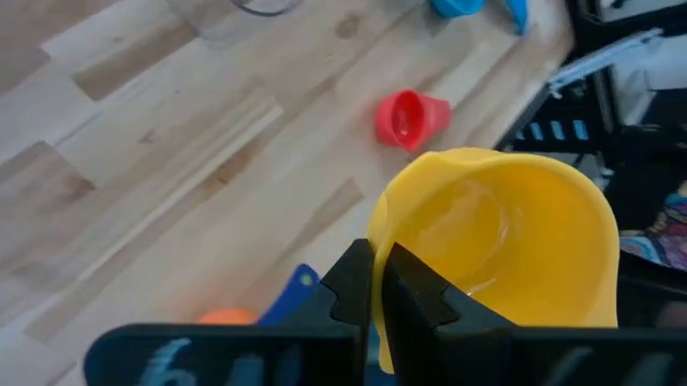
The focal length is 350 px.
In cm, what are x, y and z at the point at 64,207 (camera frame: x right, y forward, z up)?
(-19.6, 23.9, -0.8)

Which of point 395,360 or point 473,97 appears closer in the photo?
point 395,360

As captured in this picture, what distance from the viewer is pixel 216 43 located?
11.04 inches

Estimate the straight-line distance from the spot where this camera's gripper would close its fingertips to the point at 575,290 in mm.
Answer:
67

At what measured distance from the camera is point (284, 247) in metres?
0.337

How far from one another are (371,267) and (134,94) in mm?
251

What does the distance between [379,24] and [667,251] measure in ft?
7.791

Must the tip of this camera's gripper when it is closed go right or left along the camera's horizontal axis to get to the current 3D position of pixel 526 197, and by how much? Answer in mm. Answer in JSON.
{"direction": "right", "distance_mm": 52}

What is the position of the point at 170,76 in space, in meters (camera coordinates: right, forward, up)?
(-0.135, 0.265, 0.092)

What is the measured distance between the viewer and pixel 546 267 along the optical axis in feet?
0.398

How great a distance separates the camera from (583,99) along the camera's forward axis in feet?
2.114

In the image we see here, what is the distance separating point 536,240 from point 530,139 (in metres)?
0.761

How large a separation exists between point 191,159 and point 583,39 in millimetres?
653

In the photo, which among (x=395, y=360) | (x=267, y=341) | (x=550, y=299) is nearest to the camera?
(x=267, y=341)

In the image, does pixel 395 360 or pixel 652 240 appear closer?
pixel 395 360

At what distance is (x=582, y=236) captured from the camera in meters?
0.111

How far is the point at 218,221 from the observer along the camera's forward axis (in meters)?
0.299

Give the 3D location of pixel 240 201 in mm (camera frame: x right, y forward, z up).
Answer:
(-93, 307, -4)

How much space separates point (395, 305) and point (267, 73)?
27.5 centimetres

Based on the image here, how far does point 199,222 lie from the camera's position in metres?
0.291

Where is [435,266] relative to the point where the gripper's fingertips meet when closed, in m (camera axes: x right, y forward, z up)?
(0.023, 0.021, -0.007)

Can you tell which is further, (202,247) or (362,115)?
(362,115)

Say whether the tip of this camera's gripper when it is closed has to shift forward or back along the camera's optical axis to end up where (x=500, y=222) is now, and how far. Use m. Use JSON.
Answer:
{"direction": "forward", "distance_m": 0.021}

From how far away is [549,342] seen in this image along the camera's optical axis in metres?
0.035

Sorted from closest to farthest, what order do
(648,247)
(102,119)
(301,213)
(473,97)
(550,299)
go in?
1. (550,299)
2. (102,119)
3. (301,213)
4. (473,97)
5. (648,247)

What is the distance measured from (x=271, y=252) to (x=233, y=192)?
0.224ft

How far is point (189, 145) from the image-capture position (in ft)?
0.916
